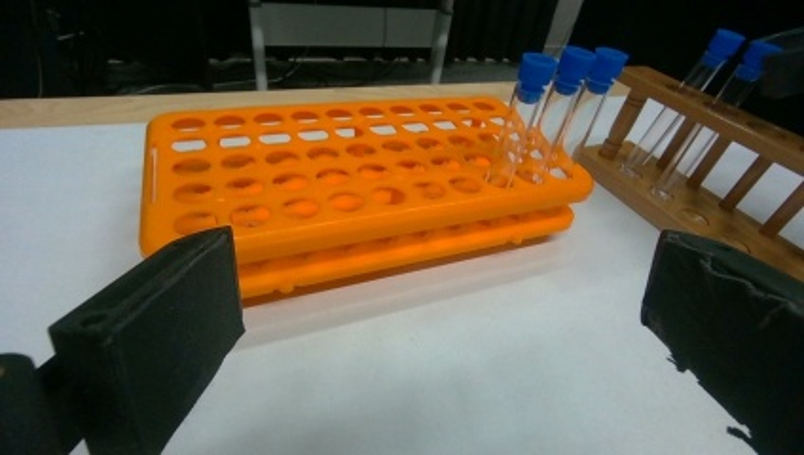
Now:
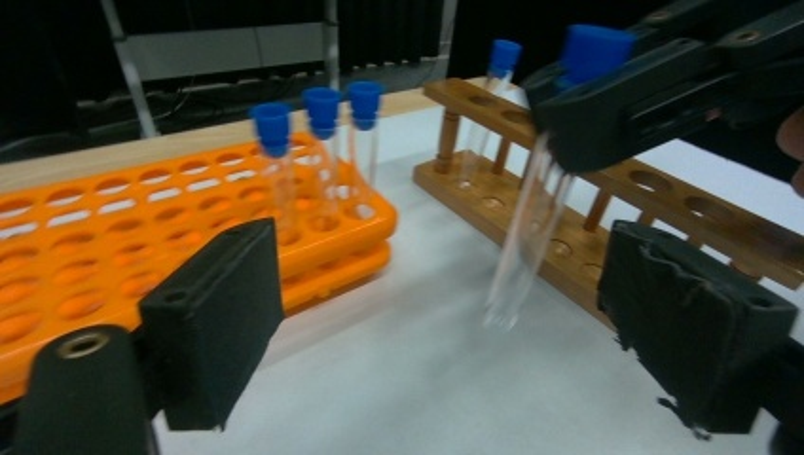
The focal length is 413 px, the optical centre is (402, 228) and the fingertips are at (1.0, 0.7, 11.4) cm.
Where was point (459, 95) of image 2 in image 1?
[657, 82]
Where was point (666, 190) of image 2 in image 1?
out of view
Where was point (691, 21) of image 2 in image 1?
out of view
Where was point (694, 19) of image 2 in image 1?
out of view
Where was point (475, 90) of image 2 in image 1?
[667, 79]
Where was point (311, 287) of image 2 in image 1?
[505, 233]
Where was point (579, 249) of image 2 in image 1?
[758, 252]
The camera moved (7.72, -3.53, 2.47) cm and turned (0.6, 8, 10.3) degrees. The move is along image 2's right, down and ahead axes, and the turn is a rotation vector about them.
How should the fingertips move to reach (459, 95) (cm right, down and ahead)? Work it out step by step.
Same point in image 1: (657, 82)
Lens distortion: small
Corrected for the turn = (657, 82) rotated by (-0.6, -8, -10.3) degrees = (556, 61)
Parallax in x = 556 - 459 = 97 px
Pixels from centre = 556 - 402 = 154 px
Depth = (focal length · move right - pixels from centre · move ahead) / parallax = (413 · 7.72 - 154 · 2.47) / 97 = (3188.36 - 380.38) / 97 = 2807.98 / 97 = 28.9 cm
Right of the camera = (x - centre x) · depth / focal length = (459 - 402) · 28.9 / 413 = 4.0 cm
Down from the camera = (y - centre y) · depth / focal length = (95 - 228) · 28.9 / 413 = -9.3 cm
From the fingertips = (right, down, depth) - fingertips = (4.0, -9.3, 28.9) - (1.0, 0.7, 11.4) = (3.0, -10.0, 17.5) cm
Would closing now pinch that exact spot? no
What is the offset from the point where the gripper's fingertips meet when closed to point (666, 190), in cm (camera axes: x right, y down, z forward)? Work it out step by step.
Same point in image 1: out of view, so can't triangulate
Depth by eye ≈ 21.7 cm
Right of the camera = (x - centre x) · depth / focal length = (666 - 402) · 21.7 / 413 = 13.9 cm
Down from the camera = (y - centre y) · depth / focal length = (190 - 228) · 21.7 / 413 = -2.0 cm
From the fingertips = (right, down, depth) - fingertips = (13.9, -2.0, 21.7) - (1.0, 0.7, 11.4) = (12.9, -2.7, 10.3) cm
Would closing now pinch that exact spot? no
